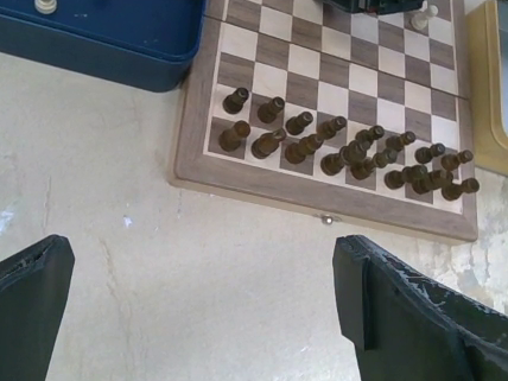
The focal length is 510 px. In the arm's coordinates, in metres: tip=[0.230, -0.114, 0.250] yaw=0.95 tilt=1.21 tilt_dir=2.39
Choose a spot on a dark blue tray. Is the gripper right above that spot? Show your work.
Dark blue tray: pixel (118, 54)
Spot straight below the gripper: (106, 307)
Gap right in the picture: about -0.014 m (as if seen from straight overhead; perspective puts the point's pixel right of the landing spot)
Gap up in the picture: about 0.173 m
Picture right, in the arm's axes = (cos(yaw), sin(yaw)) = (cos(0.95), sin(0.95)) = (0.582, 0.813)
Picture up, in the arm's axes = (-sin(yaw), cos(yaw)) = (-0.813, 0.582)
Move = gap right * picture right + gap up * picture up = -0.014 * (0.582, 0.813) + 0.173 * (-0.813, 0.582) = (-0.149, 0.089) m
Goal = tip + move = (0.230, -0.114) + (-0.149, 0.089) = (0.081, -0.025) m
Length of the move = sqrt((-0.149)^2 + 0.089^2) = 0.174 m
Lined up (within 0.02 m)? 0.174 >= 0.02, so no
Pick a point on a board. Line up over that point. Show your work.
Board: pixel (366, 69)
Spot straight below the gripper: (106, 307)
Gap right in the picture: about 0.213 m
Gap up in the picture: about 0.219 m
Picture right, in the arm's axes = (cos(yaw), sin(yaw)) = (cos(0.95), sin(0.95)) = (0.582, 0.813)
Picture up, in the arm's axes = (-sin(yaw), cos(yaw)) = (-0.813, 0.582)
Move = gap right * picture right + gap up * picture up = 0.213 * (0.582, 0.813) + 0.219 * (-0.813, 0.582) = (-0.054, 0.301) m
Goal = tip + move = (0.230, -0.114) + (-0.054, 0.301) = (0.176, 0.187) m
Length of the move = sqrt((-0.054)^2 + 0.301^2) = 0.306 m
Lined up before the move (within 0.02 m)? 0.306 >= 0.02, so no
